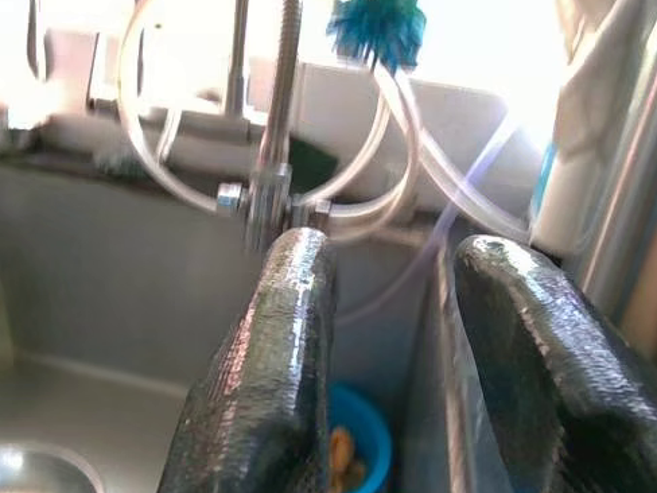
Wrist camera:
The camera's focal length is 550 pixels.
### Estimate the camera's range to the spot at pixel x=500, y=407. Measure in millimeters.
Around 78 mm.

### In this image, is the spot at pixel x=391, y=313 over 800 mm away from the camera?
No.

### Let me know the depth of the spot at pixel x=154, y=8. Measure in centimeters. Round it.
It's 47 cm away.

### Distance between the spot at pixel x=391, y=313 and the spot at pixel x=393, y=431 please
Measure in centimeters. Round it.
~11 cm

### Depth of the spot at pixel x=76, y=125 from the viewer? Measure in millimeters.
The depth is 573 mm.

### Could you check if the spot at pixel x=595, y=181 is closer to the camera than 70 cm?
Yes.

